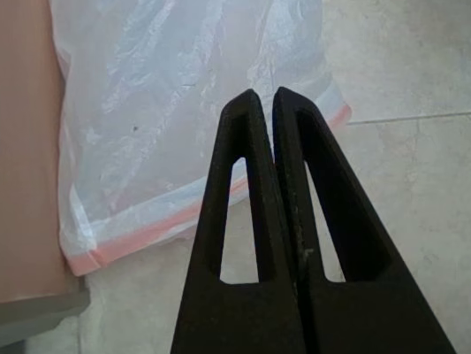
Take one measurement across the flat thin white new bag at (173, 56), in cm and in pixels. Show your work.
Physical span ≈ 27.5 cm
Opposite edges: (59, 63), (324, 48)
Span in the image = √((324 − 59)² + (63 − 48)²) = 265 px
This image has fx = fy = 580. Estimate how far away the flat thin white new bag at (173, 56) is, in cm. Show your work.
Depth = focal length × physical span / span in the image = 580 × 27.5 / 265 = 60.2 cm
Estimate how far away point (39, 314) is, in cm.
49.7
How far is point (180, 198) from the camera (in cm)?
57.2
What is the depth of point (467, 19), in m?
0.741
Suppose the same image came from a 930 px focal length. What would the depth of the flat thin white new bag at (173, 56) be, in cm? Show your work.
Depth = focal length × physical span / span in the image = 930 × 27.5 / 265 = 96.5 cm
